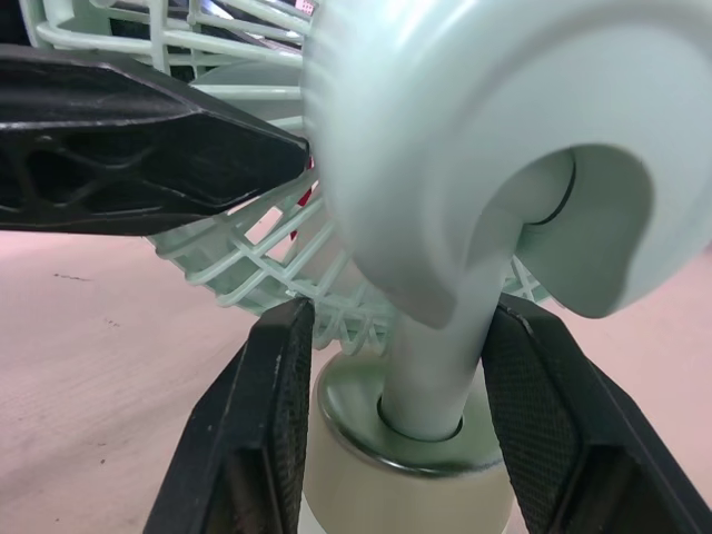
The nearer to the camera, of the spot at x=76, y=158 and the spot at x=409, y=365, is the spot at x=76, y=158.
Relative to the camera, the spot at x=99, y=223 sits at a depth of 6.8 centimetres.
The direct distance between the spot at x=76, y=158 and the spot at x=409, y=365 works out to 7.0 centimetres.
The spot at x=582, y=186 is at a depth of 6.5 centimetres.
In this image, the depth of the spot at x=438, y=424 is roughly 10.0 centimetres.
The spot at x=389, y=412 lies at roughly 10.5 centimetres from the camera.
